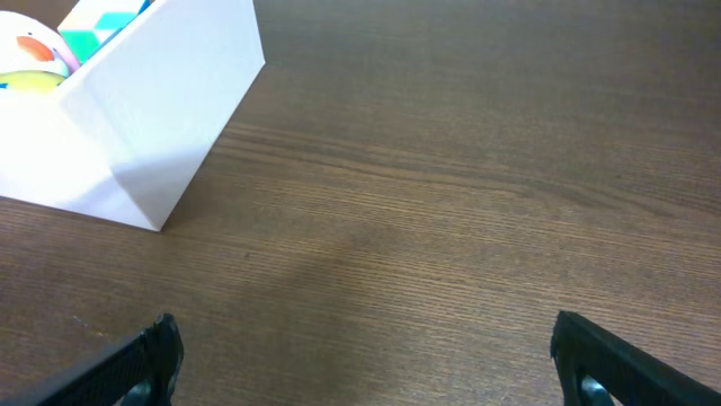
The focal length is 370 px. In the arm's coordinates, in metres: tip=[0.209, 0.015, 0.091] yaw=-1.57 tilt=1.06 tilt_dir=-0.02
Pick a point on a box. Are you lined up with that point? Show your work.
Box: pixel (106, 142)
Where the gripper would land if lowered straight down: (348, 398)
Offset right in the picture: about -0.120 m
Offset up in the picture: about 0.096 m
Picture right, in the arm's axes = (cos(yaw), sin(yaw)) = (cos(-1.57), sin(-1.57)) = (0.001, -1.000)
Picture up, in the arm's axes = (-sin(yaw), cos(yaw)) = (1.000, 0.001)
Move = offset right * picture right + offset up * picture up = -0.120 * (0.001, -1.000) + 0.096 * (1.000, 0.001) = (0.096, 0.120) m
Target = tip + move = (0.209, 0.015) + (0.096, 0.120) = (0.305, 0.135) m
Length of the move = sqrt(0.096^2 + 0.120^2) = 0.154 m
Lined up (within 0.02 m)? 0.154 >= 0.02, so no
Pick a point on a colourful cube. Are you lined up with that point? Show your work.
Colourful cube: pixel (98, 17)
Where the gripper would land if lowered straight down: (348, 398)
Offset right in the picture: about -0.196 m
Offset up in the picture: about 0.243 m
Picture right, in the arm's axes = (cos(yaw), sin(yaw)) = (cos(-1.57), sin(-1.57)) = (0.001, -1.000)
Picture up, in the arm's axes = (-sin(yaw), cos(yaw)) = (1.000, 0.001)
Move = offset right * picture right + offset up * picture up = -0.196 * (0.001, -1.000) + 0.243 * (1.000, 0.001) = (0.243, 0.196) m
Target = tip + move = (0.209, 0.015) + (0.243, 0.196) = (0.452, 0.211) m
Length of the move = sqrt(0.243^2 + 0.196^2) = 0.312 m
Lined up (within 0.02 m)? 0.312 >= 0.02, so no
